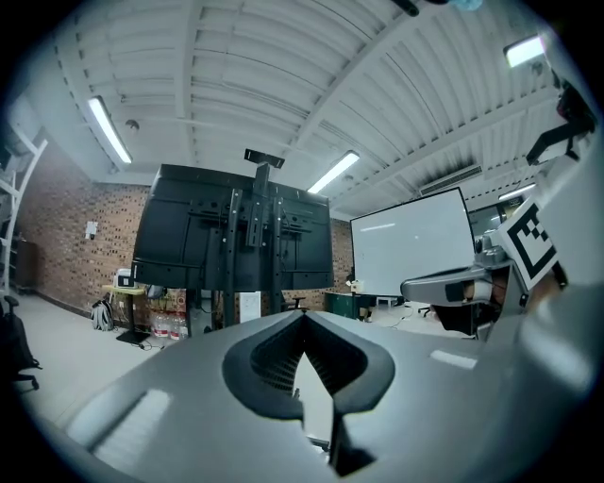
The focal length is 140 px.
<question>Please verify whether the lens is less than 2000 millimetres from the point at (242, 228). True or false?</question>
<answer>true</answer>
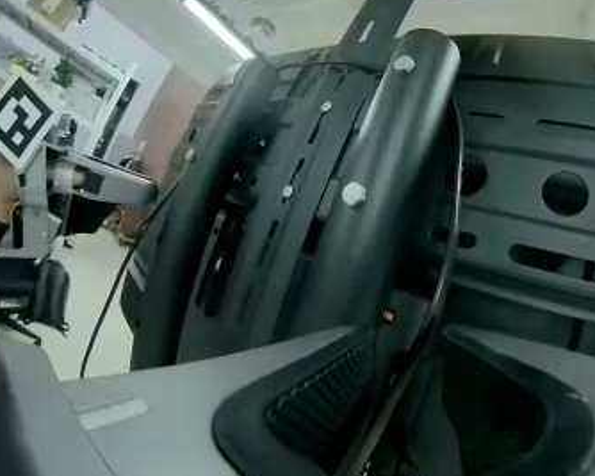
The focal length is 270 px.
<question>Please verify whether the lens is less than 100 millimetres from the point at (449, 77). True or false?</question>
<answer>false</answer>
